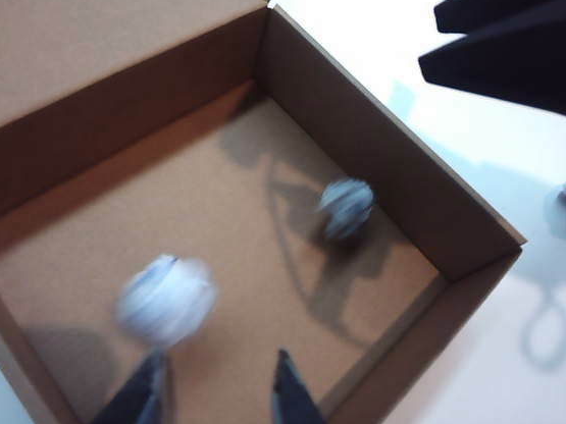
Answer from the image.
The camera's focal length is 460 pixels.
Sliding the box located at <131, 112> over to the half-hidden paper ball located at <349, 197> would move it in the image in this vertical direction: down.
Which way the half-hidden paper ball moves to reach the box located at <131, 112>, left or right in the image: left.
